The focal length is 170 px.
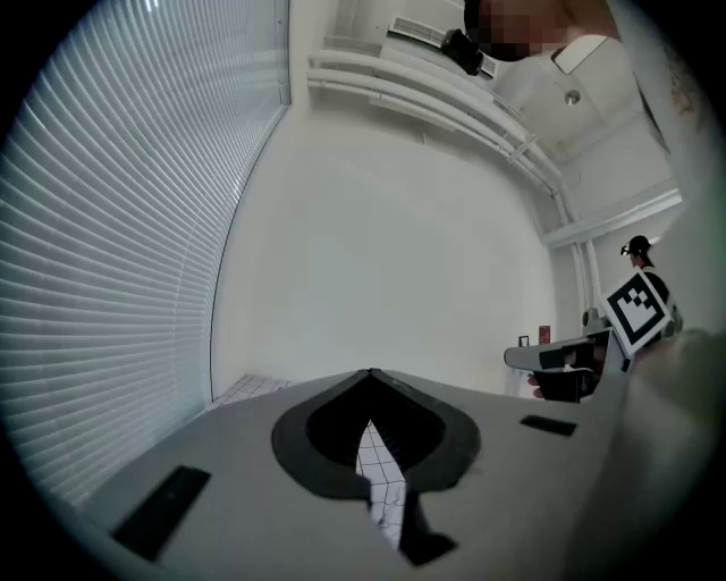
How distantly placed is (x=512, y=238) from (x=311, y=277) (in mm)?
1699

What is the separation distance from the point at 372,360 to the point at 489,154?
2.47m

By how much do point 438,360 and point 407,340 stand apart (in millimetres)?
241

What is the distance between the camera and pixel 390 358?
0.90 m

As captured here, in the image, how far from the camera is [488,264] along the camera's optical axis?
44.22 inches

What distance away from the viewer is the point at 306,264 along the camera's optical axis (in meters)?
0.89

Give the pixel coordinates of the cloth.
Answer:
[380, 482]

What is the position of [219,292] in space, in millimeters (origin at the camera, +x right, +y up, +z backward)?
(-556, -10, -537)

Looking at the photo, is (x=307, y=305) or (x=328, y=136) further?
(x=328, y=136)

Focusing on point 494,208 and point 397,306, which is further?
point 494,208

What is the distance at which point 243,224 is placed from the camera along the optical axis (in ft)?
2.13

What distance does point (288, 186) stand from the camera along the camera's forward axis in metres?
0.92

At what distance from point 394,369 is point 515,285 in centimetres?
122.3

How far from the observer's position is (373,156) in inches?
42.50

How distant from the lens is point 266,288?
2.718 feet

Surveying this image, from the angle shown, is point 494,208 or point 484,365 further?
point 494,208

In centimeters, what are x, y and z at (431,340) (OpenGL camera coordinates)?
(39.0, -30.5, -95.1)

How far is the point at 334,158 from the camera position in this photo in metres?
1.01
